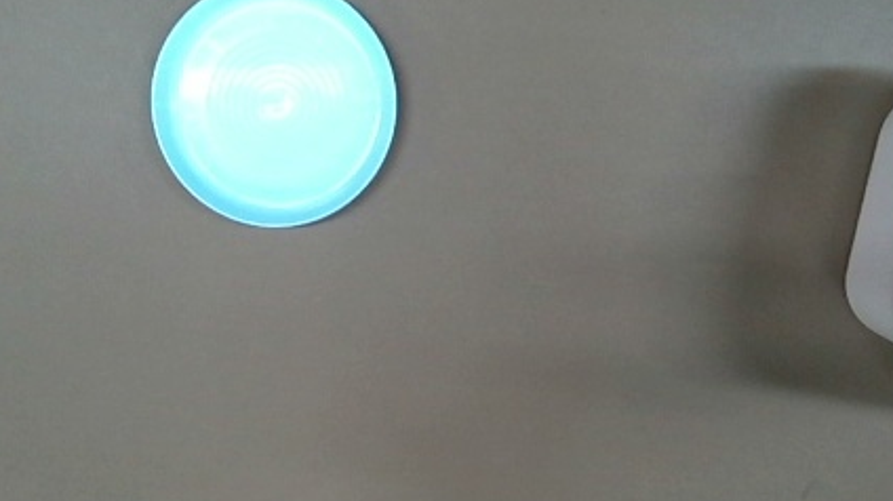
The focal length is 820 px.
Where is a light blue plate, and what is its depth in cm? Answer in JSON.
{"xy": [272, 76], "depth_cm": 61.6}
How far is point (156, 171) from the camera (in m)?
0.637
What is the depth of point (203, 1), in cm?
60.1
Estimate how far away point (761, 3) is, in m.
0.613
